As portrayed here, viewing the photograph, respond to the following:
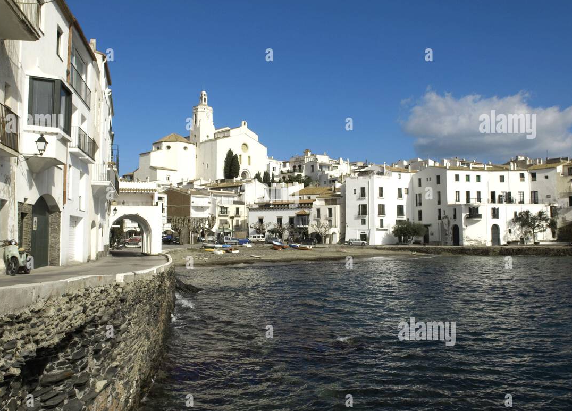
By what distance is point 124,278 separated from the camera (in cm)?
1233

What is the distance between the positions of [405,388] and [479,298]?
17175mm

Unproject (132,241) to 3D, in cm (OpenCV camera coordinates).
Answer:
(-2238, 527, 6614)

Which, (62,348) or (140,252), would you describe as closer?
(62,348)

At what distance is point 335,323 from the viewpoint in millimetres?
18736

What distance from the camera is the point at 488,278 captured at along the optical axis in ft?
120

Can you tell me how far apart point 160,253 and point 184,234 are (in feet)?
121

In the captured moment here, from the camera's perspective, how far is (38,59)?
49.7ft

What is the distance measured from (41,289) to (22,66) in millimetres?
9753

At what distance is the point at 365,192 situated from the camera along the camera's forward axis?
77.7 m

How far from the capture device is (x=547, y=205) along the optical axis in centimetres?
7509

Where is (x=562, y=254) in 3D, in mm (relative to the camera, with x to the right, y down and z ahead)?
(36850, 6632, 62601)

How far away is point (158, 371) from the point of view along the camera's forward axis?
12112mm

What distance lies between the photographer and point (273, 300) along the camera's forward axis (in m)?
24.7

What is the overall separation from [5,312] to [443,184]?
7484 cm

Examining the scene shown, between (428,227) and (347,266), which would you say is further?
(428,227)

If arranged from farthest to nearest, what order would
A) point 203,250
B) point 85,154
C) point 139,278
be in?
point 203,250, point 85,154, point 139,278

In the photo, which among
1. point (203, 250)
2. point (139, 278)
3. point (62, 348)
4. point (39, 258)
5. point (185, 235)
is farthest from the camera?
point (185, 235)

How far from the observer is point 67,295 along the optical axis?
8267mm

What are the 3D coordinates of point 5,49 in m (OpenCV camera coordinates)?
(-7.74, -4.29, 12.56)

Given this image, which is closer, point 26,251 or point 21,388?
point 21,388

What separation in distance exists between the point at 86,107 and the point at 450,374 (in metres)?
20.5

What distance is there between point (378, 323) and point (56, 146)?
13.6 metres
